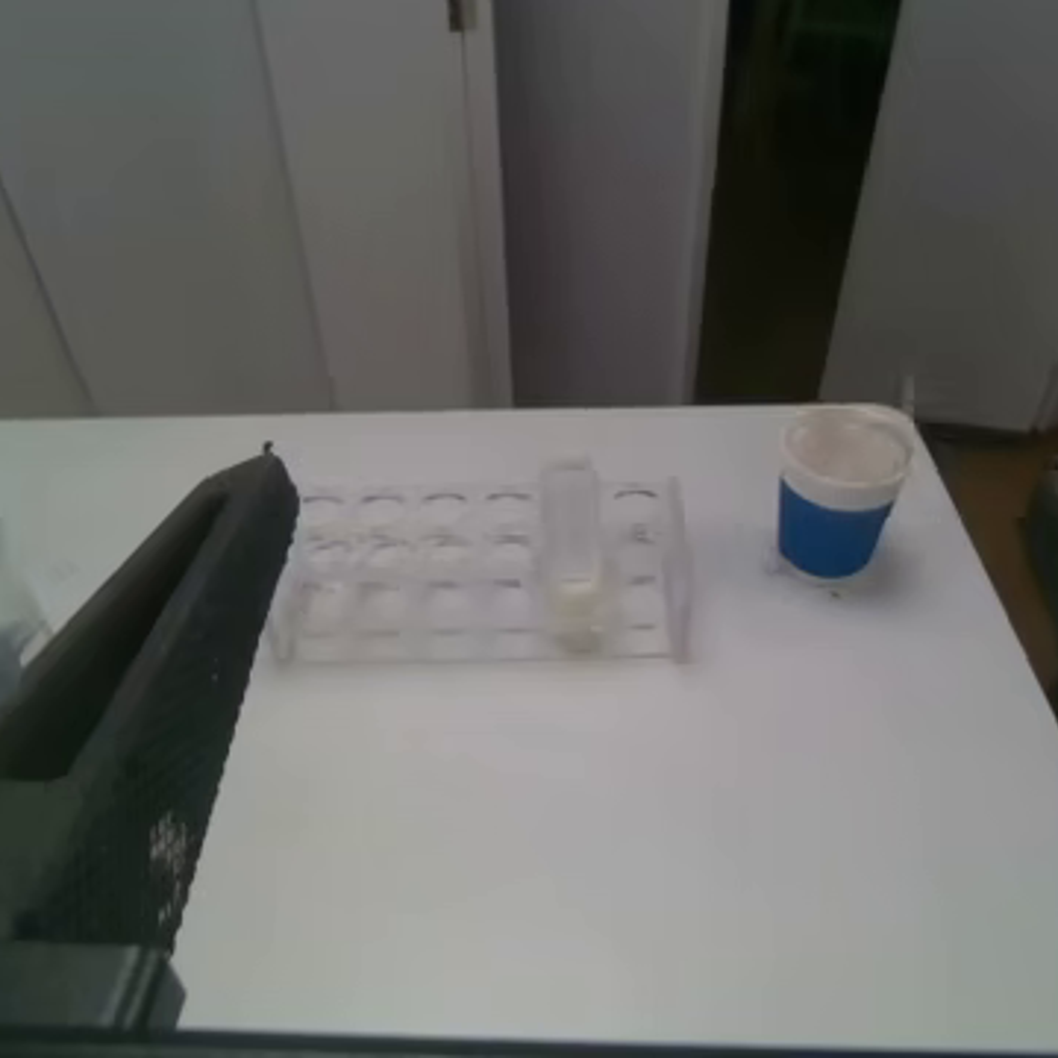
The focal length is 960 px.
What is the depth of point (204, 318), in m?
1.47
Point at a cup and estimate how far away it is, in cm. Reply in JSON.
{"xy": [841, 439], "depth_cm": 56.9}
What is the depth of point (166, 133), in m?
1.27
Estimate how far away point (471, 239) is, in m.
1.13
